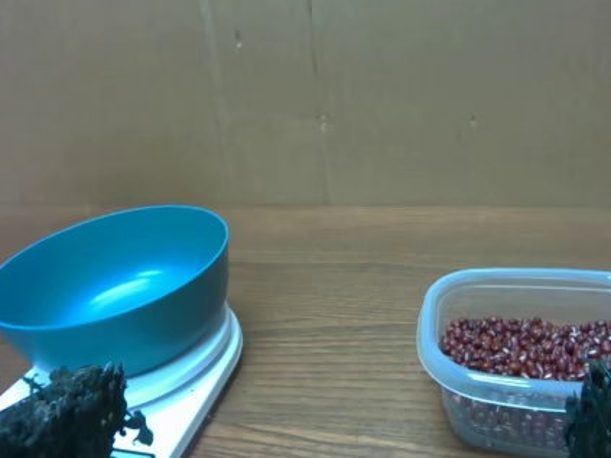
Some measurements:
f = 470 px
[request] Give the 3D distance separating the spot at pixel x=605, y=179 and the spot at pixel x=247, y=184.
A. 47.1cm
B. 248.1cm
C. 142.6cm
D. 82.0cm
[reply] A.
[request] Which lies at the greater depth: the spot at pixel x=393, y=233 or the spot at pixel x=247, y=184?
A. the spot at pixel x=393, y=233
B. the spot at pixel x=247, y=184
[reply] B.
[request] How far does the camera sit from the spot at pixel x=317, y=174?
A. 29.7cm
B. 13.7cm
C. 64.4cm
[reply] C.
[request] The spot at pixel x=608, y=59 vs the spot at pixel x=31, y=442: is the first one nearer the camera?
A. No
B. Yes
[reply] A.
